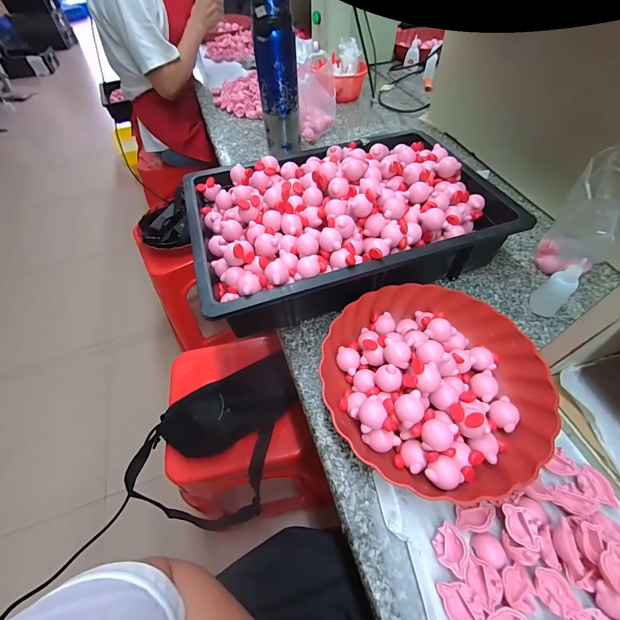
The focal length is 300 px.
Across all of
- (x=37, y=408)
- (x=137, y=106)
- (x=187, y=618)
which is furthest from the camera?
(x=37, y=408)

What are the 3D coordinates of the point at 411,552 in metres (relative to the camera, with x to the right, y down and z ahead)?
(0.092, 0.220, 0.275)

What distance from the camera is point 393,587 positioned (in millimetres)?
264

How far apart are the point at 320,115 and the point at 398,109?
270 millimetres

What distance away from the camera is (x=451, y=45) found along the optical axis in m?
0.69

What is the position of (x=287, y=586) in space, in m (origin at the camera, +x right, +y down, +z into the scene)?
(-0.026, 0.317, 0.347)

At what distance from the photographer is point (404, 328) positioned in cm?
39.0

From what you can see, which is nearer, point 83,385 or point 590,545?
point 590,545

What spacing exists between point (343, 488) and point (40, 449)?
1.52m

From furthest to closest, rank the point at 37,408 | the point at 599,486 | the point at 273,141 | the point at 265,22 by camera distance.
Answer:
1. the point at 37,408
2. the point at 273,141
3. the point at 265,22
4. the point at 599,486

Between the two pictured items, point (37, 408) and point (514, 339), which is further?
point (37, 408)

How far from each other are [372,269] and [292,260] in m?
0.10

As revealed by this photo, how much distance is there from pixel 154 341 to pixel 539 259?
4.745ft

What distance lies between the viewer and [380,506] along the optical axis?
0.977 feet

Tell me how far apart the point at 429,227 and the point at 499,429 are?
0.25 m

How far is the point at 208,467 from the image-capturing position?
565 millimetres

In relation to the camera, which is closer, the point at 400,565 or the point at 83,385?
the point at 400,565

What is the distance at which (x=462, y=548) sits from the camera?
267mm

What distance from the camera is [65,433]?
4.205 ft

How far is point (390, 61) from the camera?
1091 millimetres

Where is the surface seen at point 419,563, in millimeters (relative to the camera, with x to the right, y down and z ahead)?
(97, 226, 269)

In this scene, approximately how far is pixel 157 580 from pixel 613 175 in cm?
65.7

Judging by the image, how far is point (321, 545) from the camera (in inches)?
15.02
